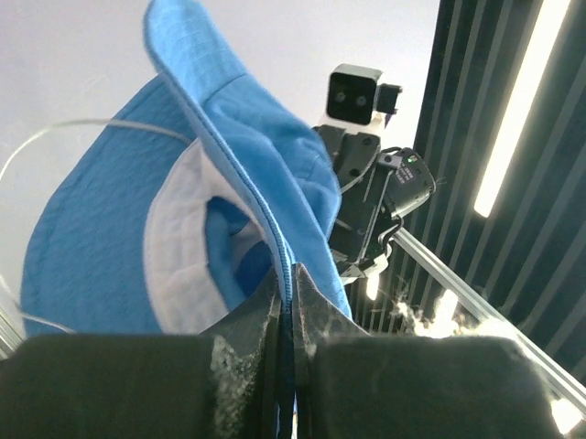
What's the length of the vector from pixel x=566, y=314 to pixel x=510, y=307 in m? about 0.35m
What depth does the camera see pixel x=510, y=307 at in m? about 2.13m
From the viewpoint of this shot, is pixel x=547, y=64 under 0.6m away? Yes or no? no
